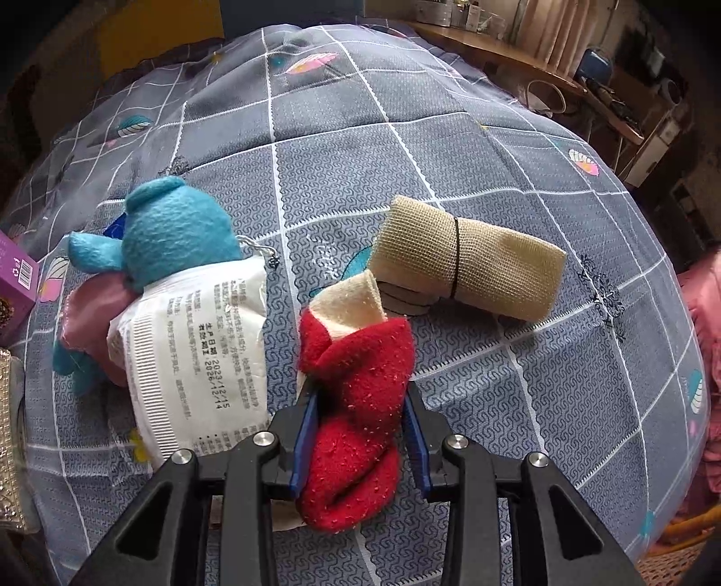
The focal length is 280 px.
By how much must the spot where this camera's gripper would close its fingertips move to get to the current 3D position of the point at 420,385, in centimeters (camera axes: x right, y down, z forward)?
(2.9, -0.2, 0.2)

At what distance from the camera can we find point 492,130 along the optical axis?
0.227 metres

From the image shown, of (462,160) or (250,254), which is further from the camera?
(462,160)

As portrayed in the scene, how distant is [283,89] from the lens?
234 mm

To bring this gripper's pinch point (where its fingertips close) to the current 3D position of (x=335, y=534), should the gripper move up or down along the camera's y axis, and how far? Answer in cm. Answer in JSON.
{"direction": "down", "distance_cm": 6.7}

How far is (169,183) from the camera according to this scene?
0.320 ft

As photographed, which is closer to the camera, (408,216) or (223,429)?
(223,429)

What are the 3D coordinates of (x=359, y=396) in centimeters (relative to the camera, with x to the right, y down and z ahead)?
(0.1, 2.9, 9.7)

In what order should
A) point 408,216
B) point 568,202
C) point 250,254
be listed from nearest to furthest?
point 408,216 → point 250,254 → point 568,202

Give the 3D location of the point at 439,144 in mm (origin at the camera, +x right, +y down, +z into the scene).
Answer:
(71, -149, 202)

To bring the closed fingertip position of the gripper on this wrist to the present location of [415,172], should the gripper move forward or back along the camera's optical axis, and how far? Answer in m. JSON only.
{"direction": "forward", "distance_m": 0.060}

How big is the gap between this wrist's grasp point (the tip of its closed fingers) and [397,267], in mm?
63

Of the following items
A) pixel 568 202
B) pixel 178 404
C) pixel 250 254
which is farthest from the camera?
pixel 568 202

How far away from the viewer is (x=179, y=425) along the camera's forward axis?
0.077 metres

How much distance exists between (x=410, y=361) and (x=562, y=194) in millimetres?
240

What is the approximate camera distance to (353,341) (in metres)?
0.100

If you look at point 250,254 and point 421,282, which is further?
point 250,254

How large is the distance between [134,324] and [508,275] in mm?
168

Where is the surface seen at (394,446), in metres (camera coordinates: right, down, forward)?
(0.016, 0.056, 0.109)

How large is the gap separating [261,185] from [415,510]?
22.6 centimetres

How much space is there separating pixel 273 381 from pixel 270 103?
0.925 feet

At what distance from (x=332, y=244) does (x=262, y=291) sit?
0.073 meters

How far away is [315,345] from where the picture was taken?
0.106 meters

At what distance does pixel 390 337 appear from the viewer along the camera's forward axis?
104 mm

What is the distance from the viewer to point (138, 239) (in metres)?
0.089

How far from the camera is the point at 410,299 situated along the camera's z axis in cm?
14.8

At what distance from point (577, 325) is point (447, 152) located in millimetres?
171
